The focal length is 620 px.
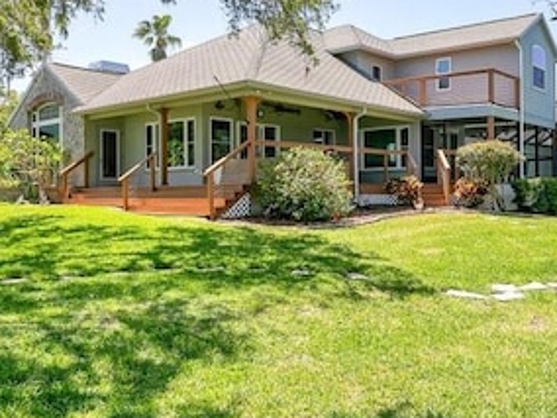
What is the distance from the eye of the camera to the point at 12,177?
2325 centimetres

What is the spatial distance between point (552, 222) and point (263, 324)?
1063cm

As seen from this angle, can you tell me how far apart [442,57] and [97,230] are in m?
14.7

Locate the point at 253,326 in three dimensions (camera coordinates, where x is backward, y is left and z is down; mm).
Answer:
(-5994, 185, 1072)

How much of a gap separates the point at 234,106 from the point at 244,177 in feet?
10.4

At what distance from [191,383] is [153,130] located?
1755cm

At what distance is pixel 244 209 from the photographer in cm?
1577

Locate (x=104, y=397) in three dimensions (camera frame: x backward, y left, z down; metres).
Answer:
(-4.40, 1.06, 1.19)

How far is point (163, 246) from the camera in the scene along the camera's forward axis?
1052 centimetres

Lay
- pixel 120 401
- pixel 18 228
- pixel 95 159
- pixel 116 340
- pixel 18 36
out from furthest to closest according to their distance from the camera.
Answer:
1. pixel 95 159
2. pixel 18 36
3. pixel 18 228
4. pixel 116 340
5. pixel 120 401

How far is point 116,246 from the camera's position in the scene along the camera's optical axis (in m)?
10.4

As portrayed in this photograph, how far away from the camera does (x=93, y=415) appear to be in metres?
4.13

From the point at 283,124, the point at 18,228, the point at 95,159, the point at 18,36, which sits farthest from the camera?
the point at 95,159

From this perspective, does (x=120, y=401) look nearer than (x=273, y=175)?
Yes

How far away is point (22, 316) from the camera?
627 centimetres

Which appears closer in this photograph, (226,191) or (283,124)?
(226,191)

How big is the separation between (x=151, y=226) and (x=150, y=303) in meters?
6.14

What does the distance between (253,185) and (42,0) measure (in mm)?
5887

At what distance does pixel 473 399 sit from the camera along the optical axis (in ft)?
13.4

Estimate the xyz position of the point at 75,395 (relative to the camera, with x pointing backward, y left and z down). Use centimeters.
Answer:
(-445, 124, 118)

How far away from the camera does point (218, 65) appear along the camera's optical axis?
18.8 metres

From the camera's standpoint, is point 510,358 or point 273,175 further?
point 273,175

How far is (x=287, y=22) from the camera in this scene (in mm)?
11645
